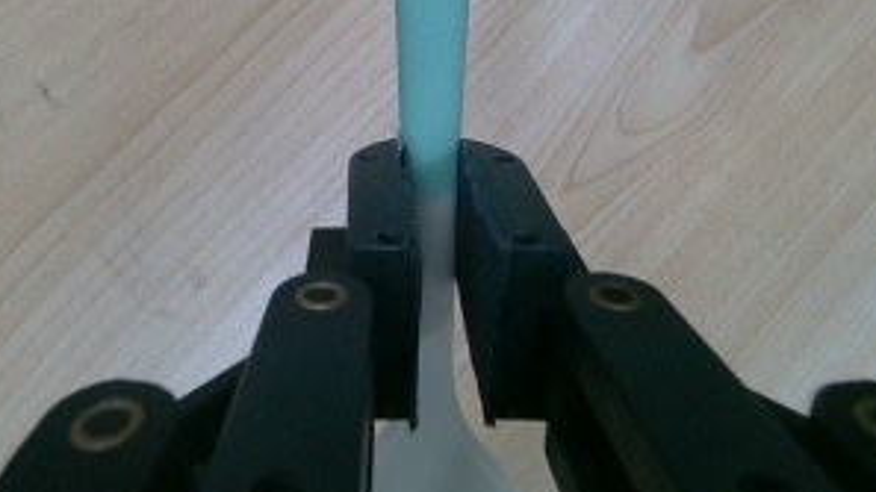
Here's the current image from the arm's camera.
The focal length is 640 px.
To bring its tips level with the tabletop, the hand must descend 11.1 cm.
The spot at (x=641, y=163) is 0.0 cm above the tabletop.
